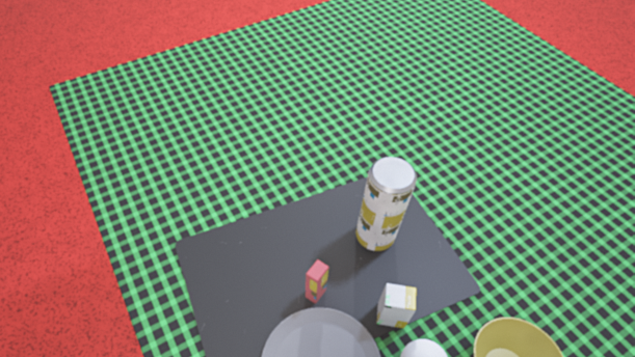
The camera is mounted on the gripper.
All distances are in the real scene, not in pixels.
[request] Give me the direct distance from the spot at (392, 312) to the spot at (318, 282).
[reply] 8.9cm.
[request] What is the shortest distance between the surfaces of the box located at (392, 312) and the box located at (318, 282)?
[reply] 6.6cm.
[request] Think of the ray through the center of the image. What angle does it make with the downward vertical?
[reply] 40 degrees.
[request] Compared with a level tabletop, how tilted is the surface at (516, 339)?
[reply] 55 degrees.
